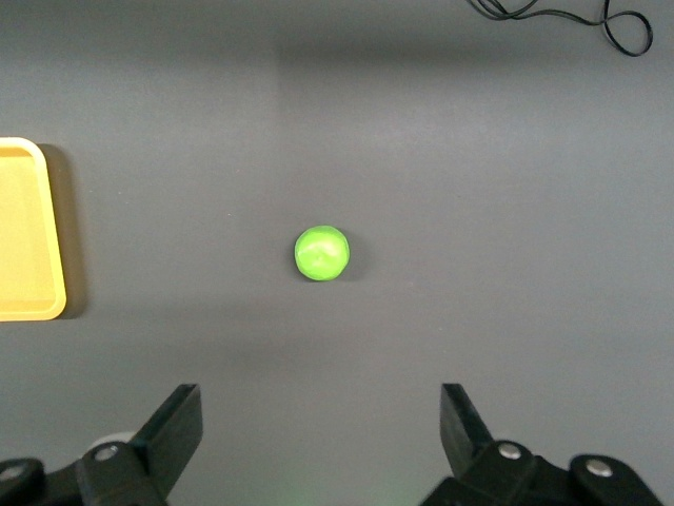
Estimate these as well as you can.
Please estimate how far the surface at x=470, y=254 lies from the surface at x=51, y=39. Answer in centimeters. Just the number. 67.2
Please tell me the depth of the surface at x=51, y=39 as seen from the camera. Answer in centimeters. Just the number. 56.4
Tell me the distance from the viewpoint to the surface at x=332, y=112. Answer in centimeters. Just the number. 57.9
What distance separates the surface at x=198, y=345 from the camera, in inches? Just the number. 25.3
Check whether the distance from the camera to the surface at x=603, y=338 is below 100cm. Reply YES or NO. YES
